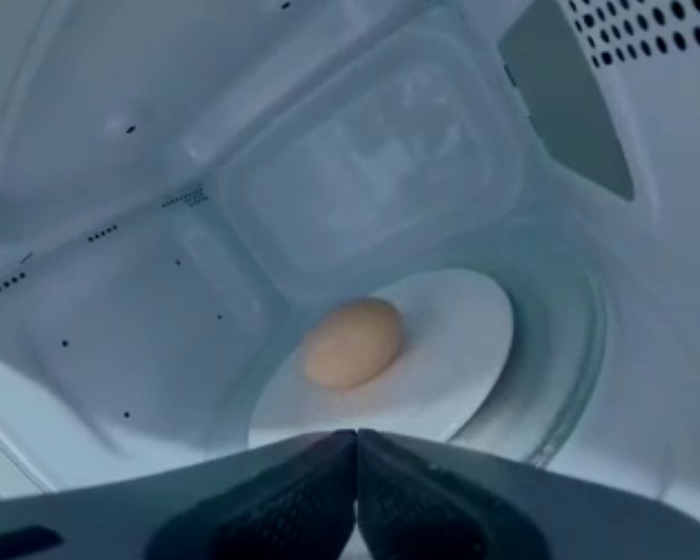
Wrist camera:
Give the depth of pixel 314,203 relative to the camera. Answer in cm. About 29.7 centimeters.
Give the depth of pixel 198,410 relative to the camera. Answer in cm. About 23.8 centimeters.
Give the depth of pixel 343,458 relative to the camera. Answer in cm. About 9.5 centimeters.
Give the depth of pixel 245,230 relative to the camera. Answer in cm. About 32.4 centimeters.
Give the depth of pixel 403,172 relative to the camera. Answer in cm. About 26.1 centimeters.
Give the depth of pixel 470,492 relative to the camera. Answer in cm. About 6.3 centimeters.
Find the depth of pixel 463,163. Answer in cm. It's about 24.2 centimeters away.
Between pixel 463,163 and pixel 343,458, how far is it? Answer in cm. They're about 22.5 centimeters apart.
